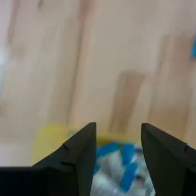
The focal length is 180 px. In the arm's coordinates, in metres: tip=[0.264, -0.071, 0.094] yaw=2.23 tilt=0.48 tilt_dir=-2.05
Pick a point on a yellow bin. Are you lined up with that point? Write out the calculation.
Yellow bin: pixel (50, 135)
Going straight down, the gripper lands at: (131, 123)
Offset right in the image ≈ -0.107 m
Offset up in the image ≈ -0.018 m
Image right, in the arm's axes = (cos(yaw), sin(yaw)) = (cos(2.23), sin(2.23)) = (-0.612, 0.790)
Image up, in the arm's axes = (-sin(yaw), cos(yaw)) = (-0.790, -0.612)
Move = offset right · image right + offset up · image up = -0.107 · (-0.612, 0.790) + (-0.018) · (-0.790, -0.612) = (0.080, -0.074) m
Target = tip + move = (0.264, -0.071) + (0.080, -0.074) = (0.344, -0.145) m
Length of the move = √(0.080² + (-0.074)²) = 0.109 m
Lined up (within 0.02 m)? 0.109 ≥ 0.02, so no
